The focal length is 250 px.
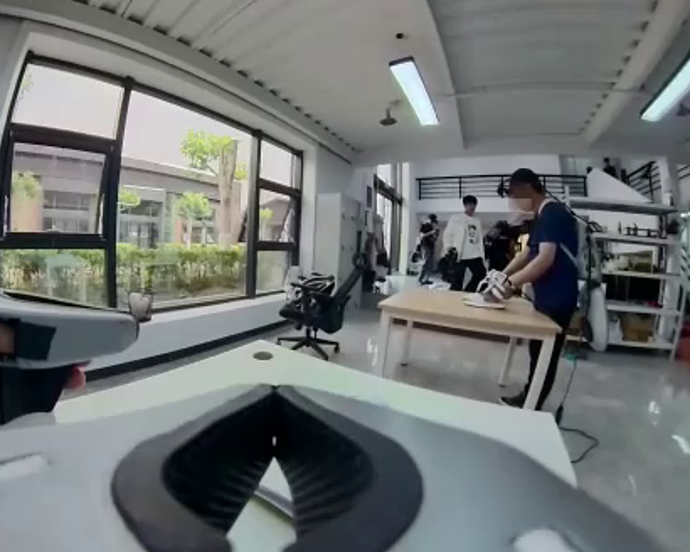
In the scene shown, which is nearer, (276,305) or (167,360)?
(167,360)

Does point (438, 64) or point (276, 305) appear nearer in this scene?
point (438, 64)

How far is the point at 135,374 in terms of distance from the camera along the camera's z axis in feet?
4.998

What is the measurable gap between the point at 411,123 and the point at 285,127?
5.734ft

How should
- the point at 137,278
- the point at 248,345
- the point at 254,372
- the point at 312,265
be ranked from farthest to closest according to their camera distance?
1. the point at 312,265
2. the point at 137,278
3. the point at 248,345
4. the point at 254,372

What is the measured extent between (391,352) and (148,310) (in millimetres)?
2391

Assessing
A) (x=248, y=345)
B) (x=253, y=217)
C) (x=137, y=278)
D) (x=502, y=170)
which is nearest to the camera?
(x=248, y=345)

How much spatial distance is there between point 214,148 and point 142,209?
3.503 ft

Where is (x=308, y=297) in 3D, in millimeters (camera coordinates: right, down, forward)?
(-312, 187, 2212)

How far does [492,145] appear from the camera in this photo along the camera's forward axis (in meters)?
3.476

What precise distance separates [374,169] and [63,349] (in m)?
5.796

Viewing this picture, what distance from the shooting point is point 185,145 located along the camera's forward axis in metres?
1.963

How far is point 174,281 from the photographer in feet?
6.815

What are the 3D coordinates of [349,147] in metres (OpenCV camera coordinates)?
(0.147, -2.209, 4.127)

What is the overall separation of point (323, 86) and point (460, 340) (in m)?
3.366

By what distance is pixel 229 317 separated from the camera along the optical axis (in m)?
2.446

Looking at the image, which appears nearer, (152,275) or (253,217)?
(152,275)

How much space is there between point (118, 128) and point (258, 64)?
143.2cm

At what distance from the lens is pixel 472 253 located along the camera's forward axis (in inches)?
133.08

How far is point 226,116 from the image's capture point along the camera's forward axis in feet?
7.490

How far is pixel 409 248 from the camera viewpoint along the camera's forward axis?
19.725 feet

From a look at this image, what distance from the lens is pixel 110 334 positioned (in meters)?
0.109

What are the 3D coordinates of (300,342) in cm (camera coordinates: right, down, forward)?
(-41.8, 65.5, 242.0)
